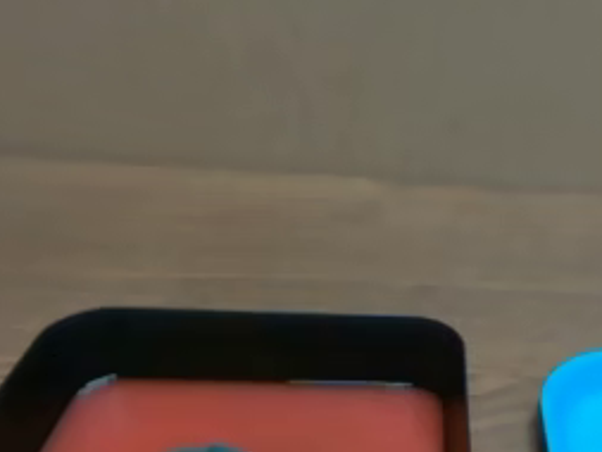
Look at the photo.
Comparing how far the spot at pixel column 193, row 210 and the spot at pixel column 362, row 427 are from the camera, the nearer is the spot at pixel column 362, row 427.
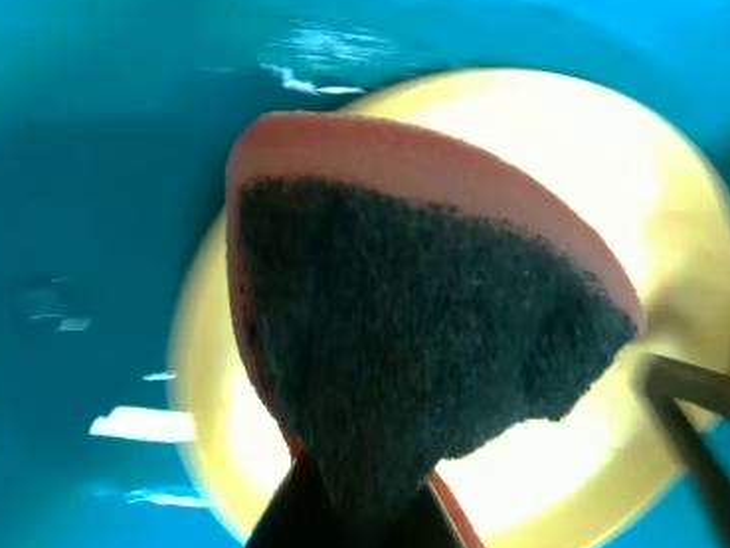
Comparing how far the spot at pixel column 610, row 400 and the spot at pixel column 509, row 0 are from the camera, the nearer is the spot at pixel column 509, row 0.
